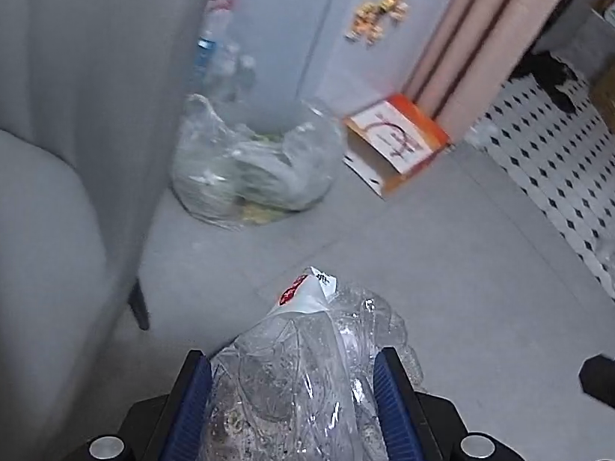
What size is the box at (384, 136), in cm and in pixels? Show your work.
True size: about 22.0 cm
Opposite edges: (360, 110), (418, 172)
Size in pixels = sqrt((418 - 360)^2 + (172 - 110)^2) = 85 px
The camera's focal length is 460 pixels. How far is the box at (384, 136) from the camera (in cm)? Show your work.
Distance from the camera = focal length * true size / size in pixels = 460 * 22.0 / 85 = 119.1 cm
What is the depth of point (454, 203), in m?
1.237
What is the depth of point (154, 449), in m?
0.077
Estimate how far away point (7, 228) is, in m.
0.416
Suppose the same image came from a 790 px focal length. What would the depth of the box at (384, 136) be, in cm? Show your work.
Distance from the camera = focal length * true size / size in pixels = 790 * 22.0 / 85 = 204.5 cm
